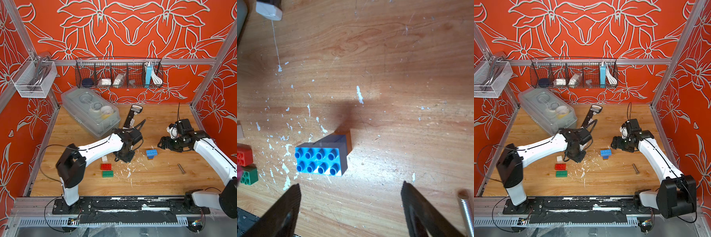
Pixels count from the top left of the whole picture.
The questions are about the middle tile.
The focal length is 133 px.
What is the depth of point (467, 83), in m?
0.161
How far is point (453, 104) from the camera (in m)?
0.169
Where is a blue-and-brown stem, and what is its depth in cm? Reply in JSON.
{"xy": [348, 139], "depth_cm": 21.7}
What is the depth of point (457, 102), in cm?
16.7
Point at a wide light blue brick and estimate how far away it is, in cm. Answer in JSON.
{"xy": [319, 160], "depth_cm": 16.0}
